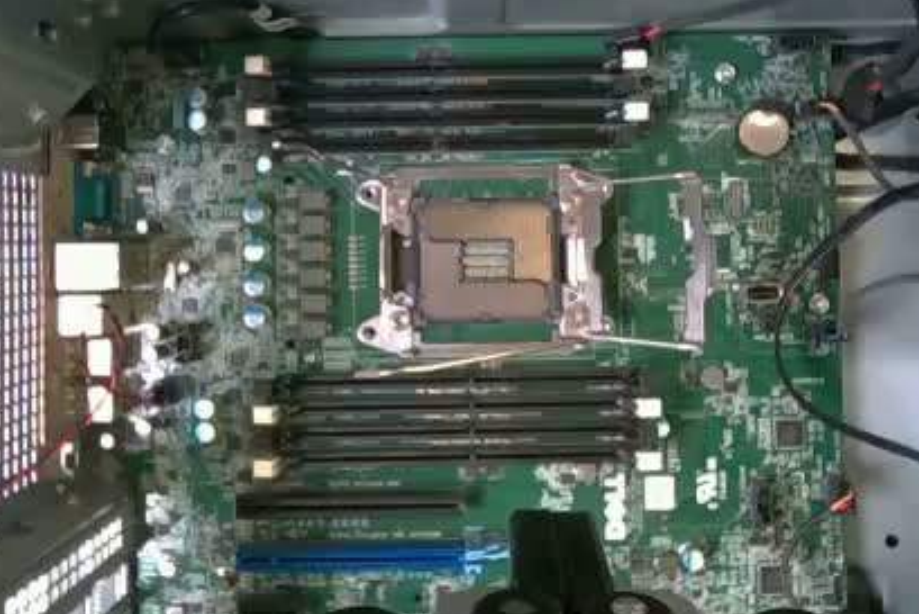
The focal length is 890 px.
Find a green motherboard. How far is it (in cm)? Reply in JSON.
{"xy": [320, 468], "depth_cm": 35.6}
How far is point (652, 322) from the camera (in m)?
0.36
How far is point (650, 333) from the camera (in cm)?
35.8
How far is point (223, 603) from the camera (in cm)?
35.4
